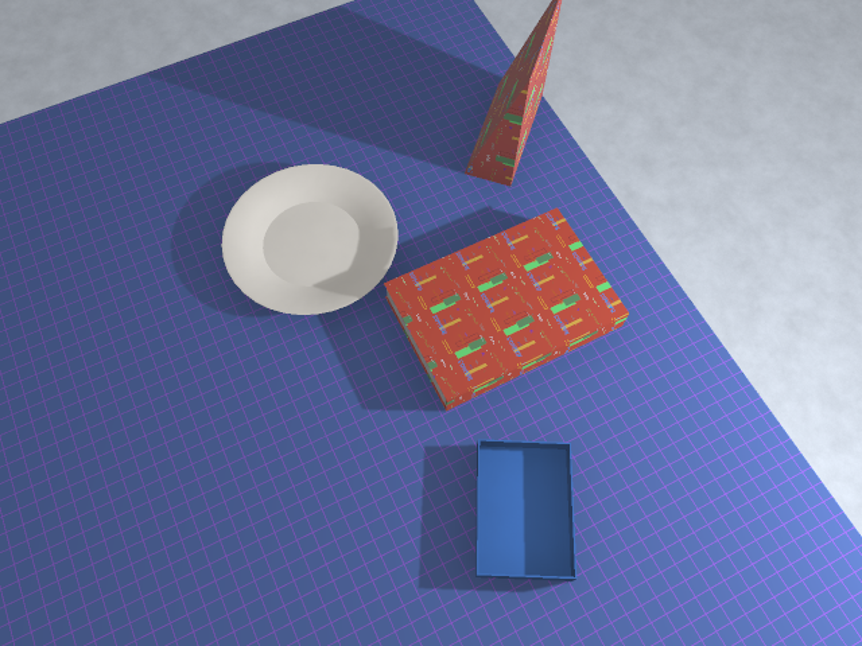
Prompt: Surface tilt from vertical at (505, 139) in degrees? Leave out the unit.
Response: 0

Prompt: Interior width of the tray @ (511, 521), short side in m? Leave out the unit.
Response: 0.086

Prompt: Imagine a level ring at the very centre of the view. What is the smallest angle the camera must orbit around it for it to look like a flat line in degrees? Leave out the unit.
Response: 65

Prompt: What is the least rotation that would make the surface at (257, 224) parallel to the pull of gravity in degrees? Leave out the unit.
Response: 68

